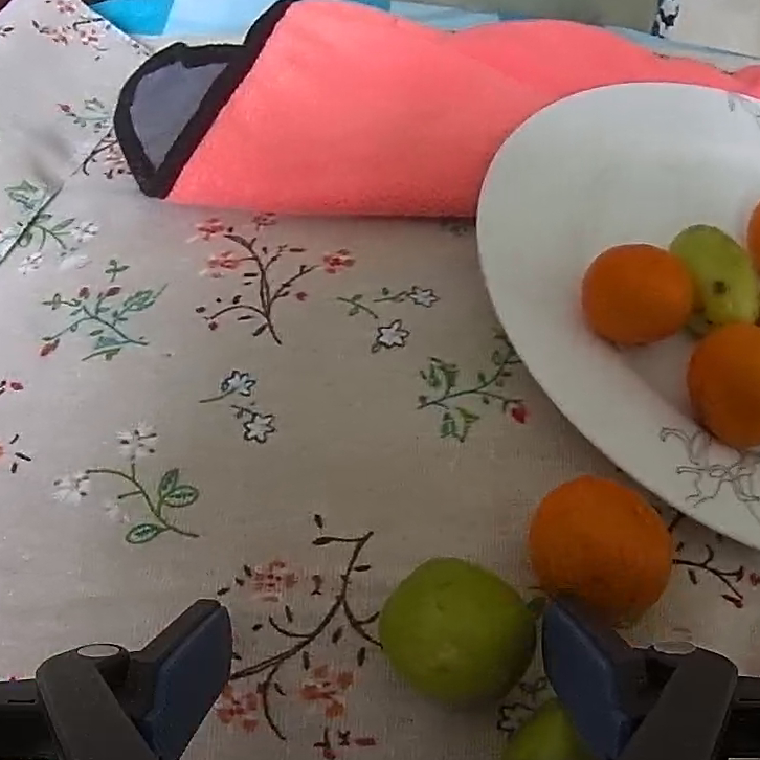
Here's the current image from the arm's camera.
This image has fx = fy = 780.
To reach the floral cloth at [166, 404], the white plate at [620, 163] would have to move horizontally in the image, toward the left.
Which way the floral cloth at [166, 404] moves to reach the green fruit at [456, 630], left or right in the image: right.
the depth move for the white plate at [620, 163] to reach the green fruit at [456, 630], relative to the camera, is closer
